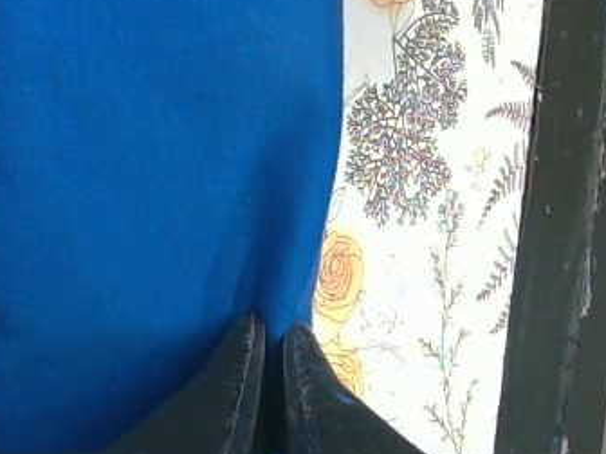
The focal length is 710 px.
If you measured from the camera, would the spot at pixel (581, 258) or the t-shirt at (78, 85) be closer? t-shirt at (78, 85)
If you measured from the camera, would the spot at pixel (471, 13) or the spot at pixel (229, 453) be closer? spot at pixel (229, 453)
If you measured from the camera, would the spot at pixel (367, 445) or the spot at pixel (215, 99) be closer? spot at pixel (367, 445)
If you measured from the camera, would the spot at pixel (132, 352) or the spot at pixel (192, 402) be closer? spot at pixel (192, 402)
